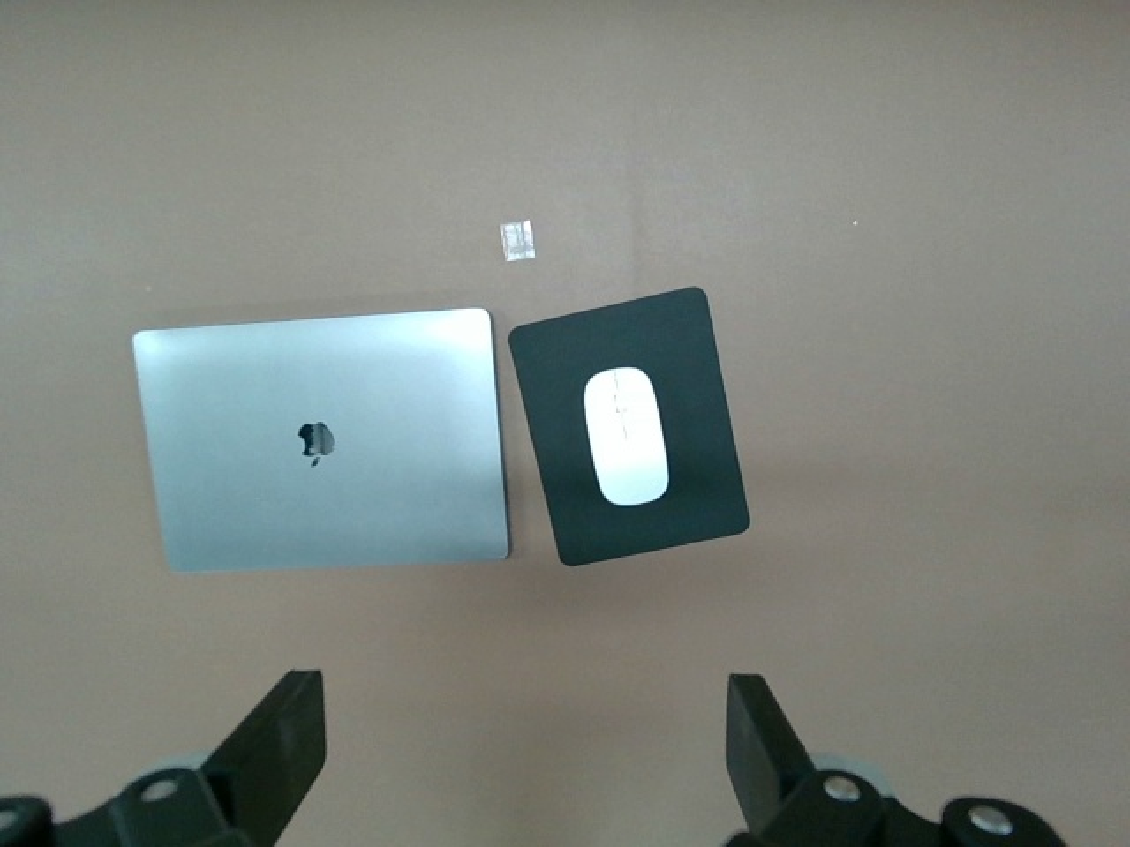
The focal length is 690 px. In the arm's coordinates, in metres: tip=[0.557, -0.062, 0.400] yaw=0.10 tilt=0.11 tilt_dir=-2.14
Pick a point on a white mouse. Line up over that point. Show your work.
White mouse: at (622, 413)
Spot straight below the gripper: (592, 420)
Error right in the picture ≈ 0.025 m
Error up in the picture ≈ 0.006 m
Picture right, in the arm's axes = (cos(yaw), sin(yaw)) = (cos(0.10), sin(0.10)) = (0.995, 0.100)
Picture up, in the arm's axes = (-sin(yaw), cos(yaw)) = (-0.100, 0.995)
Move = error right · picture right + error up · picture up = 0.025 · (0.995, 0.100) + 0.006 · (-0.100, 0.995) = (0.024, 0.008) m
Target = tip + move = (0.557, -0.062) + (0.024, 0.008) = (0.581, -0.054) m
Distance to move = √(0.024² + 0.008²) = 0.025 m
Already lined up (within 0.02 m)? 0.025 ≥ 0.02, so no
